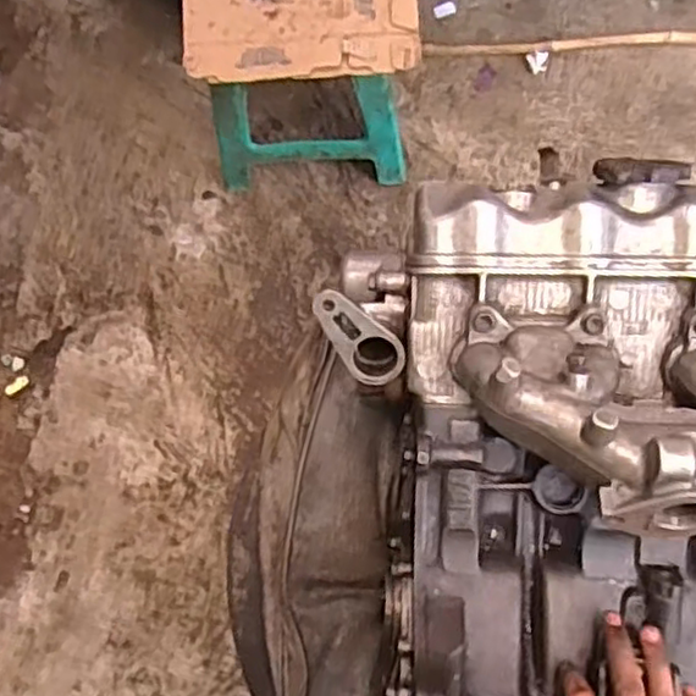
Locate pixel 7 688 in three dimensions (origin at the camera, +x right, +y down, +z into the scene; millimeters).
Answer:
(-513, 513, 1213)

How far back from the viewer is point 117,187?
1.442 metres

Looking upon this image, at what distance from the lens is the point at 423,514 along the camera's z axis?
0.570 m

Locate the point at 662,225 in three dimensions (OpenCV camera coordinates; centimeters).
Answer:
(20.9, -8.1, 53.8)

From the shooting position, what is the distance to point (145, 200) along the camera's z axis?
144.4 centimetres

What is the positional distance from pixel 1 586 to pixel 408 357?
0.973m

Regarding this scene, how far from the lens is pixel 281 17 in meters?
1.009

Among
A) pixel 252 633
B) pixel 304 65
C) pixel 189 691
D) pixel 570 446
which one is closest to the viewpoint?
pixel 570 446

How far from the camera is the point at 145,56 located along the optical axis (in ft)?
4.871

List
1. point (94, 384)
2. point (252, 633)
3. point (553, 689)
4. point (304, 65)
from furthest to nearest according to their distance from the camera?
point (94, 384) > point (304, 65) > point (252, 633) > point (553, 689)

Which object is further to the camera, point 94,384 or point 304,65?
point 94,384

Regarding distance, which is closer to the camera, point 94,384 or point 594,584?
point 594,584

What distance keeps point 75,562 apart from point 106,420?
0.231 metres

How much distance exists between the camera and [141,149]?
1455 mm

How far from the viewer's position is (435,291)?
0.555 m

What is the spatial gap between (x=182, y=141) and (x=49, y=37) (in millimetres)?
313

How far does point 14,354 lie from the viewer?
1362 millimetres

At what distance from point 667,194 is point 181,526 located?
0.977 m

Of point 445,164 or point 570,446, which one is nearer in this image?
point 570,446

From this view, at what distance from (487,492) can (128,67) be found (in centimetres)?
119.9

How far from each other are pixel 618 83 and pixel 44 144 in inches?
40.70

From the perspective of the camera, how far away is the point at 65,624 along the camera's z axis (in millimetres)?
1242

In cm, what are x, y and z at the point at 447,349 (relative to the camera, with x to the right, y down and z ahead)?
(6.8, 0.1, 55.5)
